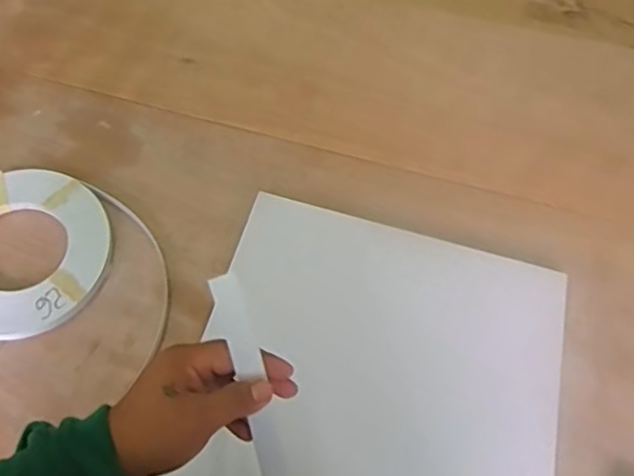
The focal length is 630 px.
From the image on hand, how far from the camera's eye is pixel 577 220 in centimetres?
101.3

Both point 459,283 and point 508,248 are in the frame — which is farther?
point 508,248

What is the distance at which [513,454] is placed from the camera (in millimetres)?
795

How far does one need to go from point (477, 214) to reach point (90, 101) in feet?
2.239

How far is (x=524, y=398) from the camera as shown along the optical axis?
818mm

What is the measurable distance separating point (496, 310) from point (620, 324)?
0.789 ft

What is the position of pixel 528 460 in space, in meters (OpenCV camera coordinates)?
(0.245, 0.258, 0.800)

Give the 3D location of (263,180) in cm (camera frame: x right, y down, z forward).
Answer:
(-8.8, -9.4, 101.1)

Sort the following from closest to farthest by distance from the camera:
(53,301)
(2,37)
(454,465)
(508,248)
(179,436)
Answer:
(179,436), (454,465), (53,301), (508,248), (2,37)

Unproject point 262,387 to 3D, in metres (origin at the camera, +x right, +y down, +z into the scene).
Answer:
(-0.040, 0.105, 0.460)

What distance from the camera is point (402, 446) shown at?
800 millimetres

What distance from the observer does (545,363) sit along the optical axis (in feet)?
2.783

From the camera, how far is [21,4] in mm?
1155

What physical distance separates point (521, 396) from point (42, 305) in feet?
2.109

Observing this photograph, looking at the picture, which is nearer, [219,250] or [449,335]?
[449,335]

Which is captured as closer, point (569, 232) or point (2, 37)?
point (569, 232)

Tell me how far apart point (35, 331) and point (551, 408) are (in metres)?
0.689

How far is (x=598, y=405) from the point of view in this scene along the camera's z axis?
89.0cm

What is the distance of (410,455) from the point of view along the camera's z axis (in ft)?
2.618

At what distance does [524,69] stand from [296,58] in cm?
42.0

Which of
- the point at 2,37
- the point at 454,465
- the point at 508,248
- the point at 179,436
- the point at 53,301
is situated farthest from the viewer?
the point at 2,37

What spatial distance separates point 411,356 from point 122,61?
731 mm

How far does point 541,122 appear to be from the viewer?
1.090 m
